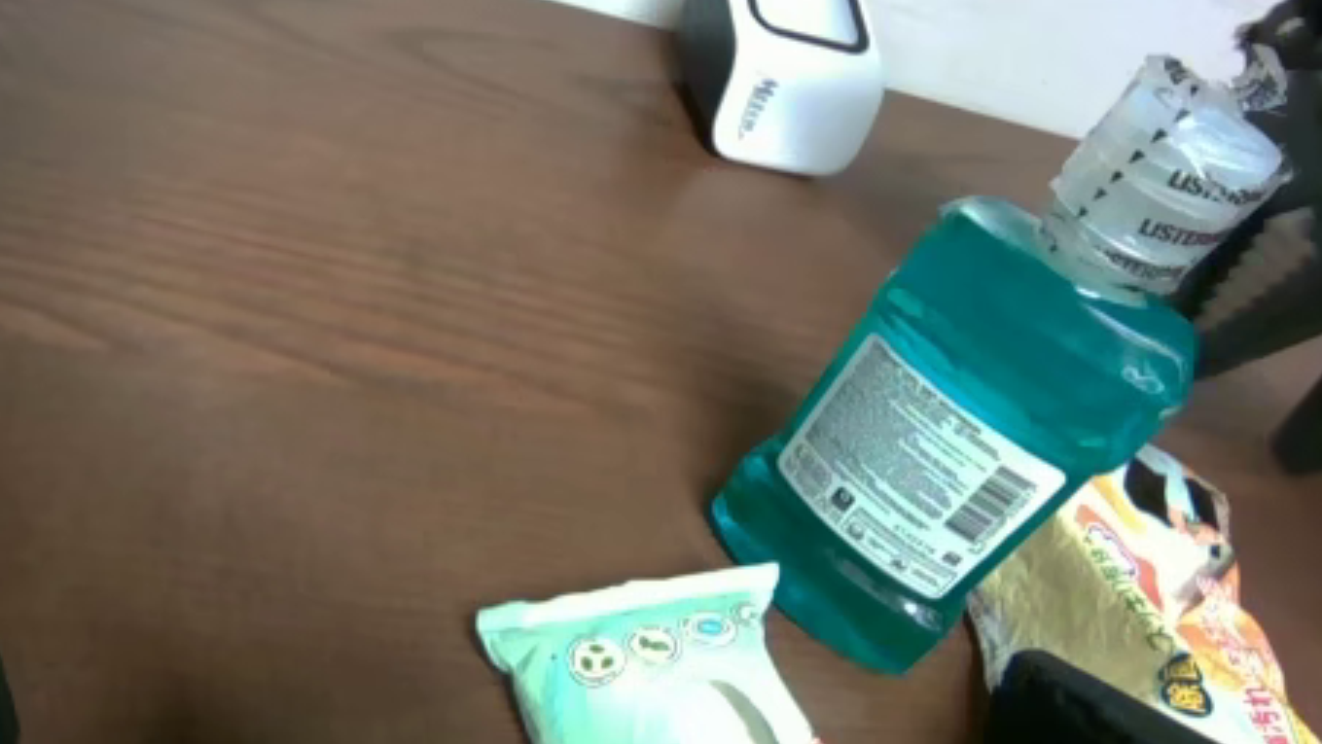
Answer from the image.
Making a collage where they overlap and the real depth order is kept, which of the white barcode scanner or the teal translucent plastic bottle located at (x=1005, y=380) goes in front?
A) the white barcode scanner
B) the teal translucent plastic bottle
B
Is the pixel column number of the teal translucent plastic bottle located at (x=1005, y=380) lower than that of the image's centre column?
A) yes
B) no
B
